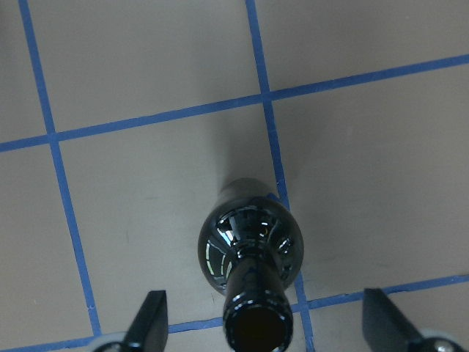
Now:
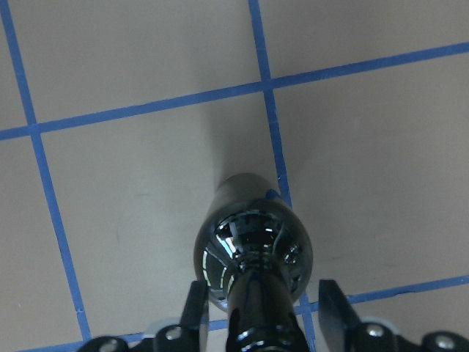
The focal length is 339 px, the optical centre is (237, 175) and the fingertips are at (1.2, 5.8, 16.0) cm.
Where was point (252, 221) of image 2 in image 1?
[249, 216]
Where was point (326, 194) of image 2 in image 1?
[322, 198]
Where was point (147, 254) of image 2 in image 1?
[155, 254]
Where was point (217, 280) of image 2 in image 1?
[218, 268]
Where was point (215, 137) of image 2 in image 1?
[219, 145]
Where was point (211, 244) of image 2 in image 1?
[213, 237]
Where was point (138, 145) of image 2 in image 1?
[147, 152]
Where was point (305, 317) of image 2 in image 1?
[303, 314]
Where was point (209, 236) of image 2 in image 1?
[211, 230]
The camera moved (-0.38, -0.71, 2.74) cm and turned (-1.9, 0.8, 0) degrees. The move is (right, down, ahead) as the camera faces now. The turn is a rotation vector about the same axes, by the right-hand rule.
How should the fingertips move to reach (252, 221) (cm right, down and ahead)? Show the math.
Same point in image 1: (249, 216)
Lens distortion: small
Without the rotation = (249, 216) rotated by (1.9, -0.8, 0) degrees = (244, 205)
Disparity in y = 205 − 221 = -16 px
Pixels from centre = 205 − 175 = 30 px
Depth = (focal length × move down − pixels from centre × move ahead) ÷ disparity = (339 × (-0.71) − 30 × 2.74) ÷ (-16) = (-240.69 − 82.2) ÷ (-16) = -322.89 ÷ (-16) = 20.2 cm
Right of the camera = (x − centre x) × depth ÷ focal length = (252 − 237) × 20.2 ÷ 339 = 0.9 cm
Down from the camera = (y − centre y) × depth ÷ focal length = (221 − 175) × 20.2 ÷ 339 = 2.7 cm
From the fingertips = (right, down, depth) − fingertips = (0.9, 2.7, 20.2) − (1.2, 5.8, 16.0) = (-0.3, -3.1, 4.2) cm
Would the fingertips close on that exact spot? no
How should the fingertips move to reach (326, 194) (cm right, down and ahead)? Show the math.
Same point in image 1: (322, 198)
Lens distortion: small
Without the rotation = (322, 198) rotated by (1.9, -0.8, 0) degrees = (317, 187)
Disparity in x = 317 − 326 = -9 px, too small to triangulate
Estimated depth ≈ 35.3 cm
Right of the camera = (x − centre x) × depth ÷ focal length = (326 − 237) × 35.3 ÷ 339 = 9.3 cm
Down from the camera = (y − centre y) × depth ÷ focal length = (194 − 175) × 35.3 ÷ 339 = 2.0 cm
From the fingertips = (right, down, depth) − fingertips = (9.3, 2.0, 35.3) − (1.2, 5.8, 16.0) = (8.1, -3.8, 19.3) cm
Would the fingertips close on that exact spot? no
